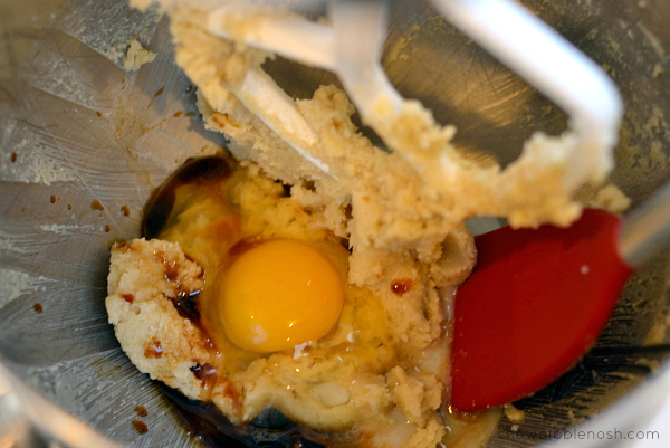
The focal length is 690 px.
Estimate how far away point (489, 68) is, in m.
0.229
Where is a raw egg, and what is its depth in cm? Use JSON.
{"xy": [279, 296], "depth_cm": 21.8}
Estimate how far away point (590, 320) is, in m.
0.180
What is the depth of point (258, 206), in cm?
23.8
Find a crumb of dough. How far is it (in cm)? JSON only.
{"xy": [130, 55], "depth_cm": 22.4}
